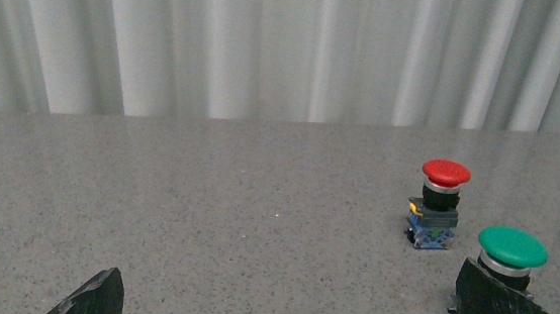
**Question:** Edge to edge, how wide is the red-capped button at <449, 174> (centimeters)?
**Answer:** Approximately 3.7 cm

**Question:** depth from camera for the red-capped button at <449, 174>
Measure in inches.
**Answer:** Approximately 13.2 in

